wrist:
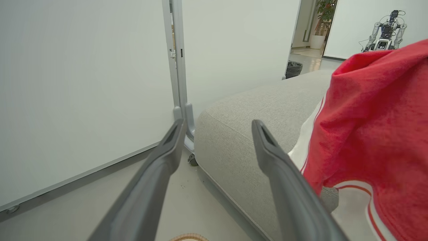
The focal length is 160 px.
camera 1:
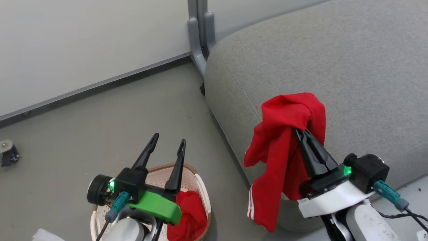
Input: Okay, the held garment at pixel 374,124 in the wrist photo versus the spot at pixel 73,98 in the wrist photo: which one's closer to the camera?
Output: The held garment at pixel 374,124 in the wrist photo, it seems.
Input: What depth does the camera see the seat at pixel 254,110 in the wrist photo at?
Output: 50.7 centimetres, roughly.
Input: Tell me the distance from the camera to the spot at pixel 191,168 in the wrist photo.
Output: It's 75.7 centimetres away.
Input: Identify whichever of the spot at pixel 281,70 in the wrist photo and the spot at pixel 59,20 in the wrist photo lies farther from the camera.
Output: I'd go with the spot at pixel 281,70 in the wrist photo.
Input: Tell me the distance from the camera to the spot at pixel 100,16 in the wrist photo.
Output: I'd estimate 49.1 centimetres.
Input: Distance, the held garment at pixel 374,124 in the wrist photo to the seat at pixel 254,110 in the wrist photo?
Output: About 36.8 centimetres, straight-line.
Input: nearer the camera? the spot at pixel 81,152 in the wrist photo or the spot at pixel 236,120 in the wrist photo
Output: The spot at pixel 236,120 in the wrist photo, I think.
